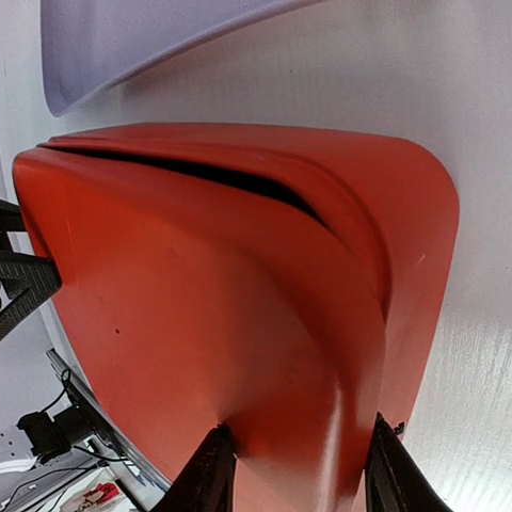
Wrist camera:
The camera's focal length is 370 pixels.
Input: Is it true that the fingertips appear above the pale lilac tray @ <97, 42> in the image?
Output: No.
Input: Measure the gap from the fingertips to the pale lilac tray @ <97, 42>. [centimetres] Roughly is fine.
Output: Around 24 cm.
